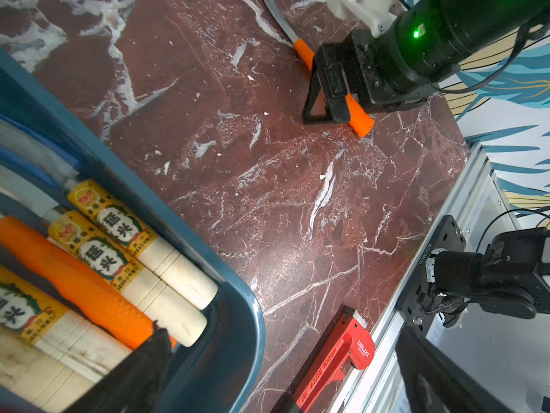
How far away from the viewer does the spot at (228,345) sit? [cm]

The z-distance from the camera to the spot at (228,345) is 19.1 cm.

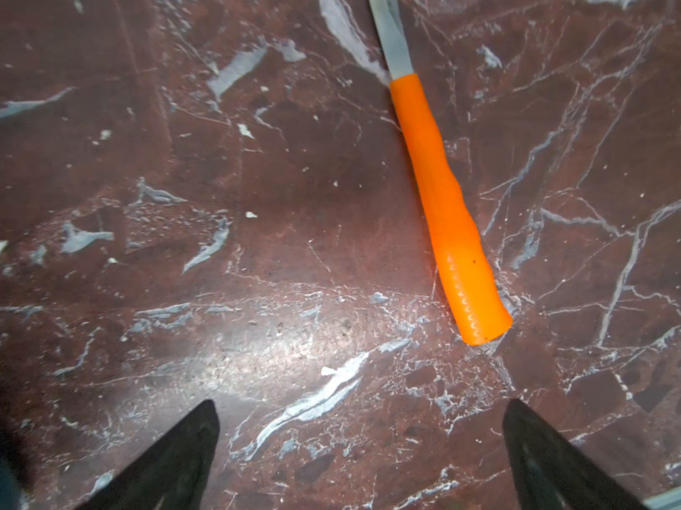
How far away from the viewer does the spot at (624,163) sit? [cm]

The z-distance from the camera to the spot at (624,163) is 16.8 cm.

